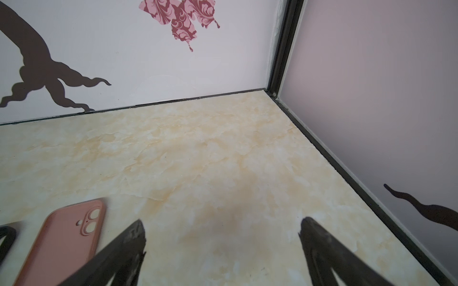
<question>How far are the gripper fingertips from the phone at (x=64, y=245) (inches)? Round it. Spell it out.</question>
<answer>ten inches</answer>
